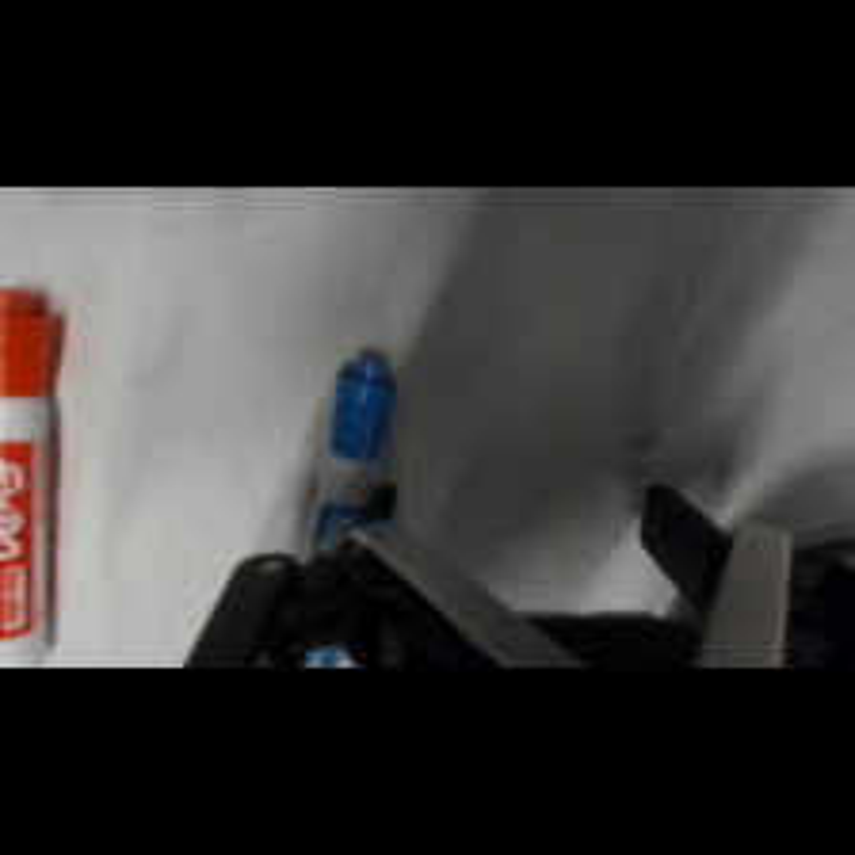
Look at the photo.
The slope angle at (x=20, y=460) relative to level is 43°.
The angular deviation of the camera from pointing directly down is 16°.
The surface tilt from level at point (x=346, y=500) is 8°.
